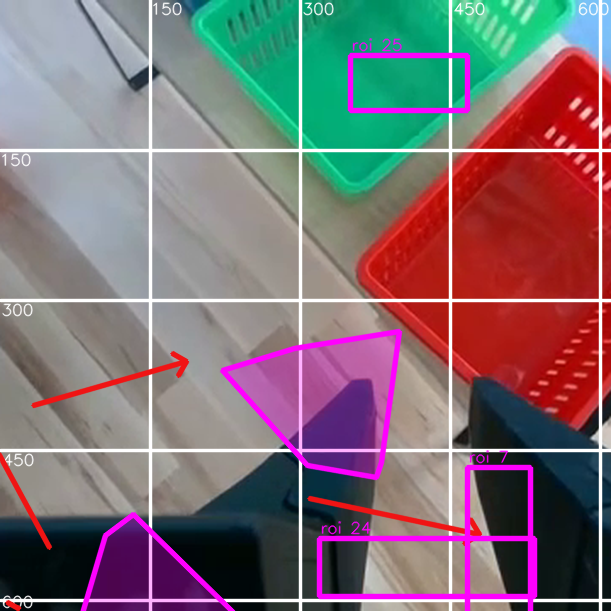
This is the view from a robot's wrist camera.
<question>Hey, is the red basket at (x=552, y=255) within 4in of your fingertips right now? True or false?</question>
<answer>false</answer>
